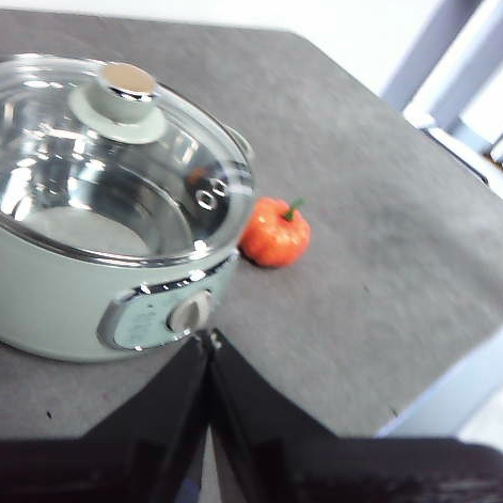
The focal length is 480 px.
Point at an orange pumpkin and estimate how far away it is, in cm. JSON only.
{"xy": [277, 236], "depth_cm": 52.5}
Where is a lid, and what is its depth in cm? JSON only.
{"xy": [104, 158], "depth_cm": 46.9}
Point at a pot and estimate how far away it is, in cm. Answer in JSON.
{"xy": [91, 199], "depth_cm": 49.6}
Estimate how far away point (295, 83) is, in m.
0.947
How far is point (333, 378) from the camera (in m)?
0.474
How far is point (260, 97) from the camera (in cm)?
84.7
